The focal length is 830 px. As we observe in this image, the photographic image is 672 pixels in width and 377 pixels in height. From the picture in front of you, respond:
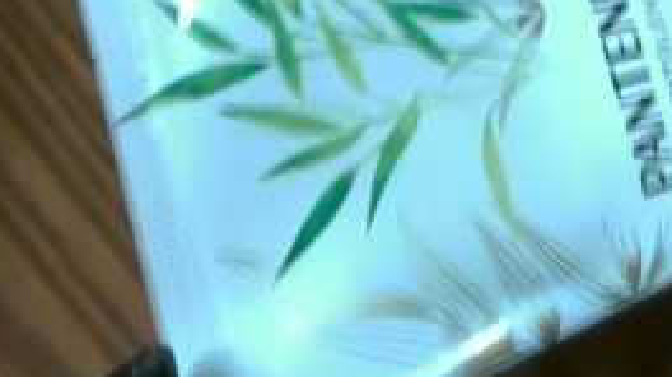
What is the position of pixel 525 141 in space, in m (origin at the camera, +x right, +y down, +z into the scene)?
(0.025, -0.006, 0.107)

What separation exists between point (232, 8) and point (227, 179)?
0.070 feet

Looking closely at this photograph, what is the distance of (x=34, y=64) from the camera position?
0.755ft

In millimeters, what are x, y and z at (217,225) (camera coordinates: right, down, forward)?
(-14, 4, 106)

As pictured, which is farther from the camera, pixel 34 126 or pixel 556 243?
pixel 34 126

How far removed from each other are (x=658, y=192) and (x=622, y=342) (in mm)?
128

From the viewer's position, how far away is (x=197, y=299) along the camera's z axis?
107mm

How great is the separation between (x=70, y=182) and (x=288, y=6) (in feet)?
0.492

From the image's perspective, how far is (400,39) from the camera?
0.348ft

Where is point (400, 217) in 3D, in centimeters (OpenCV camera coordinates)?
(0.9, 0.4, 10.6)

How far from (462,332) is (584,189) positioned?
0.025 metres

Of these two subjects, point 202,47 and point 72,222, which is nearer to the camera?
point 202,47

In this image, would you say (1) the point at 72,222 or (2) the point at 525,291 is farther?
(1) the point at 72,222

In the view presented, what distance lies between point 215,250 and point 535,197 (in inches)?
1.63

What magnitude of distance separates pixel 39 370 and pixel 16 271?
0.031 meters

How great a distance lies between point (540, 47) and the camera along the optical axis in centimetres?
10.7

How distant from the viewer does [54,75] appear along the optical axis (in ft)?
0.755

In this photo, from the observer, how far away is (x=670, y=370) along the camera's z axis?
22.7 cm

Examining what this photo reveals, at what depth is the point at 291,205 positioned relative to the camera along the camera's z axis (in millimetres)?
106

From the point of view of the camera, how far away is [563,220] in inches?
4.30

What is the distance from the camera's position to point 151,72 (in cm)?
10.6
